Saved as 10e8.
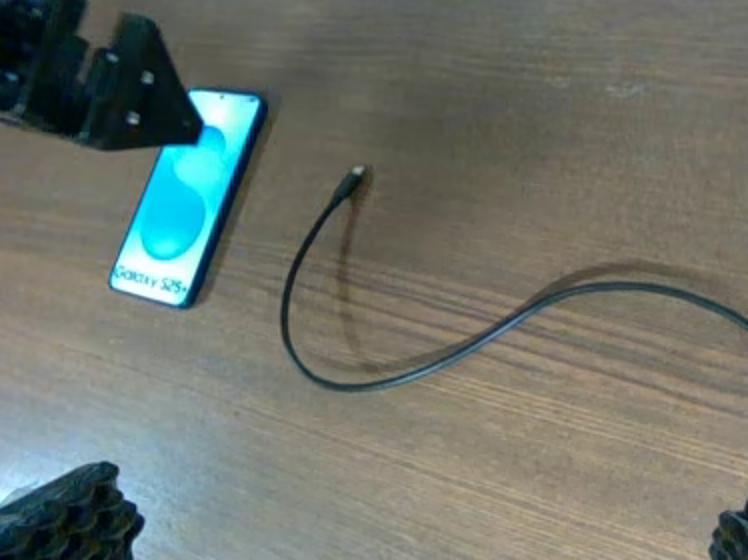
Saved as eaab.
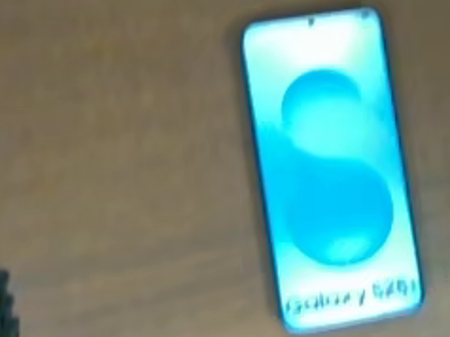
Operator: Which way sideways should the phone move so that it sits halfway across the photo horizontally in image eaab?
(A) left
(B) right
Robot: A
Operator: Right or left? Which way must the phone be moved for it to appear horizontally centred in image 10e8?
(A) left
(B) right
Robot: B
